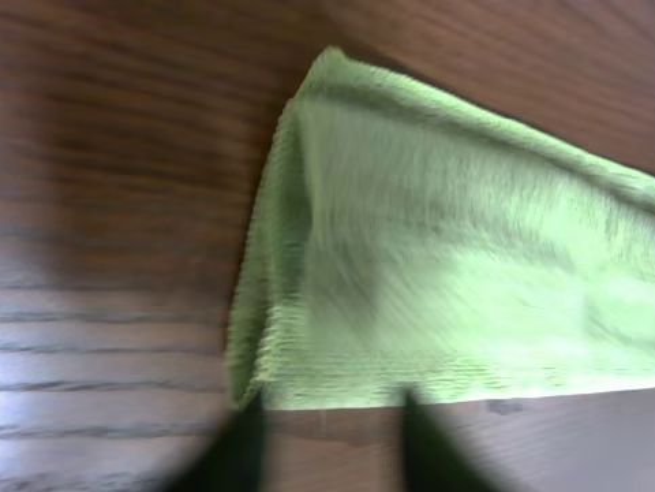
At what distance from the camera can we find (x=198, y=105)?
12.8 centimetres

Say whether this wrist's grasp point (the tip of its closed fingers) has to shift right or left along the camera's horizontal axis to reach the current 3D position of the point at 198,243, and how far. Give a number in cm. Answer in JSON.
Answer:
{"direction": "left", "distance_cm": 3.9}

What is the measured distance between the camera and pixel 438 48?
0.164 metres

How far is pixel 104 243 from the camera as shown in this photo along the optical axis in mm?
124

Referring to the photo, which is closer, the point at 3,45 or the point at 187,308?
the point at 3,45

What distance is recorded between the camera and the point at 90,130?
11.6 cm

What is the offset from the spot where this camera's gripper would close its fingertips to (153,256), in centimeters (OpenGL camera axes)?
(-5.1, 3.1, -3.6)

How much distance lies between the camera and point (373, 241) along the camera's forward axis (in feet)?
0.543

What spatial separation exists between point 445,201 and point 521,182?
45 millimetres

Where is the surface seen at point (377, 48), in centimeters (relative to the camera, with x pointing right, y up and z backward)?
(1.7, 6.8, -15.2)

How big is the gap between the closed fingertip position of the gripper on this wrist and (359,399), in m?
0.089

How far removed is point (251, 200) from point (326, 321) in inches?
2.09

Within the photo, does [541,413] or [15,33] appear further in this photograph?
[541,413]

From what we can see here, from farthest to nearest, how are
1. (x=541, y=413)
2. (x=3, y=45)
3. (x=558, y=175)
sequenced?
1. (x=541, y=413)
2. (x=558, y=175)
3. (x=3, y=45)

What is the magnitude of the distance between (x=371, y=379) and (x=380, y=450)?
0.040 metres

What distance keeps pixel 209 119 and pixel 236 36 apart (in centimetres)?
2.5

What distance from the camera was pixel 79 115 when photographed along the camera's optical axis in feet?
0.375

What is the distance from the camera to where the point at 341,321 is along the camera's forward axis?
0.545ft

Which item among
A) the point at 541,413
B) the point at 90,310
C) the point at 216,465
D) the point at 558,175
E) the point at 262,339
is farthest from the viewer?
the point at 541,413

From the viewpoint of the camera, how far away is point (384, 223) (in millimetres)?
166

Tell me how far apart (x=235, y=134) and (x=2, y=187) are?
0.062m

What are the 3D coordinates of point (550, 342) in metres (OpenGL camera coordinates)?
(0.116, -0.050, -0.228)

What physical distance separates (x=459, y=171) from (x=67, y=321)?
0.483ft

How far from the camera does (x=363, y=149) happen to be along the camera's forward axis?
158 mm

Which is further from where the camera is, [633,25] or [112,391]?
[633,25]

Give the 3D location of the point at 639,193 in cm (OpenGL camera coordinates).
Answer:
(17.7, 3.0, -24.9)

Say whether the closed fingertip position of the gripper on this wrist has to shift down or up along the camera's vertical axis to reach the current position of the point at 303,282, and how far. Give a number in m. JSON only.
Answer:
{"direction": "up", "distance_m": 0.021}
